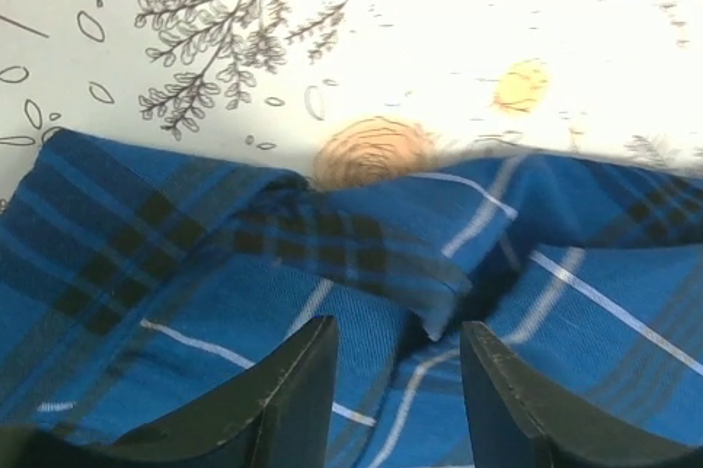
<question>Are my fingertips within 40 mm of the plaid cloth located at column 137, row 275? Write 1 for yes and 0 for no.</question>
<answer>0</answer>
